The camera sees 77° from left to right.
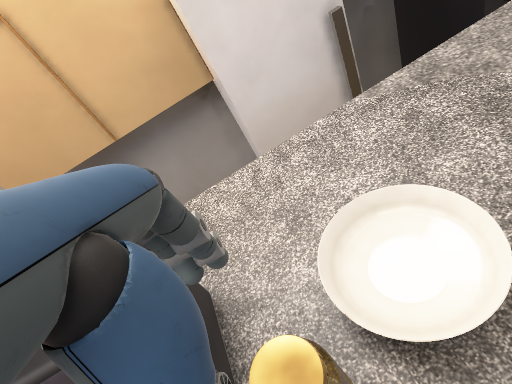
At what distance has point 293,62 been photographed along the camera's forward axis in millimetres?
1160

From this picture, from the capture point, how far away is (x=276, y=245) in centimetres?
65.7

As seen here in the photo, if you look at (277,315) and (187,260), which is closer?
(187,260)

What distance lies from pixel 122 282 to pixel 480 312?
462 mm

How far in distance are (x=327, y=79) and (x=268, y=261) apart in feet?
2.874

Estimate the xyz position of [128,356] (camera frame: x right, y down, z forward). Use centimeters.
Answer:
(-4.2, 5.4, 10.4)

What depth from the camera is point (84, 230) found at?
108 millimetres

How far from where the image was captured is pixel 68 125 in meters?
1.290

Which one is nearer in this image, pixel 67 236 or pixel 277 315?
pixel 67 236

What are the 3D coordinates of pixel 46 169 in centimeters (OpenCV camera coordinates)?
(-89.3, -9.6, 136.0)

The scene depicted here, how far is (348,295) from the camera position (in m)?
0.507

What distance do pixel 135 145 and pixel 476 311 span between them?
175.4cm

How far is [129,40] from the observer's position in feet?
3.913

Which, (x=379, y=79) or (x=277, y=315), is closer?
(x=277, y=315)

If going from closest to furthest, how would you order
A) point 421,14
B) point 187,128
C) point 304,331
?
1. point 304,331
2. point 421,14
3. point 187,128

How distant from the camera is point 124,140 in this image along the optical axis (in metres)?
1.776

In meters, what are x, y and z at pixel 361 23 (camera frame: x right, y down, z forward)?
(0.612, -0.977, 1.850)

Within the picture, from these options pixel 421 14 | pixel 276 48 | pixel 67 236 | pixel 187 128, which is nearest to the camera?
pixel 67 236

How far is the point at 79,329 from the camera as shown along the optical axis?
9.8 cm

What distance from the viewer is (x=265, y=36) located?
1.075 metres

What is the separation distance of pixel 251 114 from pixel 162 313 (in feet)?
3.812

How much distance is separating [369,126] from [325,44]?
54.3 cm

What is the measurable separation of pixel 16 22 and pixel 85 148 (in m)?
0.490
